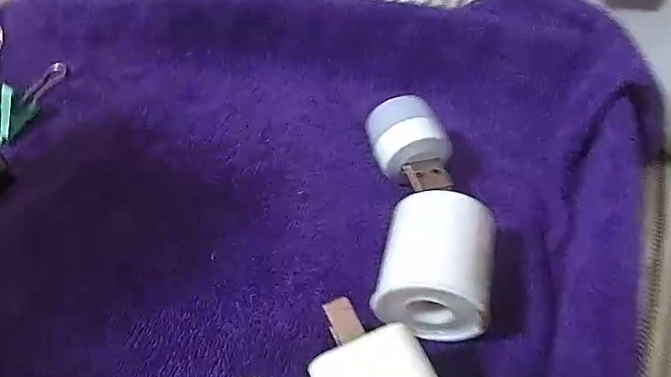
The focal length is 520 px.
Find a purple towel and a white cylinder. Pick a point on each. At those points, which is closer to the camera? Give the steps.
Purple towel: pixel (199, 192), depth ≈ 17.3 cm
White cylinder: pixel (432, 286), depth ≈ 12.1 cm
Depths: 12.1 < 17.3
Closer to the camera: white cylinder
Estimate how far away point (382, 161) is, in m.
0.165
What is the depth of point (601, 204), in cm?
13.7
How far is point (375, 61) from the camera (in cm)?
19.1
